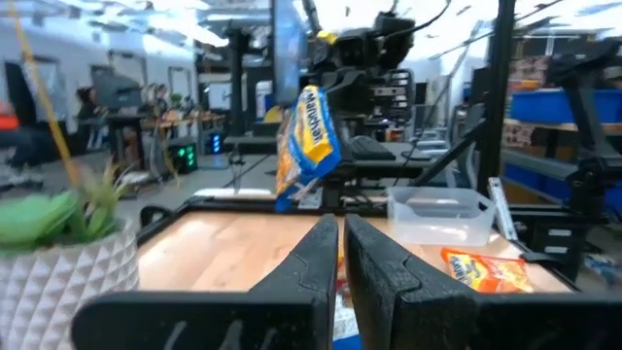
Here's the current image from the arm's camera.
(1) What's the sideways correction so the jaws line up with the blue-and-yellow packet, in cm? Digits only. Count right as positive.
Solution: -1.8
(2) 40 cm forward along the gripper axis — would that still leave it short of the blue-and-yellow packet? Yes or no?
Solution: no
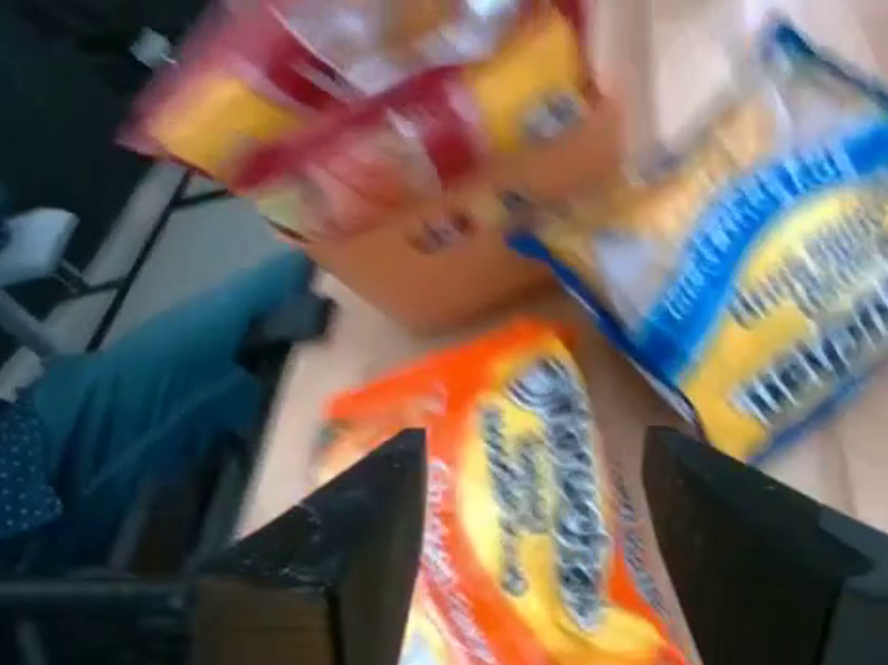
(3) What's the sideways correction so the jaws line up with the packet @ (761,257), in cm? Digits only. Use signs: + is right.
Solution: 7.8
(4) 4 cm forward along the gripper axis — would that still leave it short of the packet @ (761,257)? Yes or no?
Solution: yes
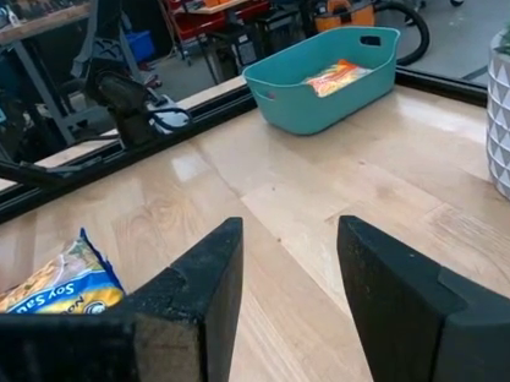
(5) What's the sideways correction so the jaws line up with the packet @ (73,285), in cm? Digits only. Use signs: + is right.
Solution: -15.5
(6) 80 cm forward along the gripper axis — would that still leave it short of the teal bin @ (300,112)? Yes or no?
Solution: no
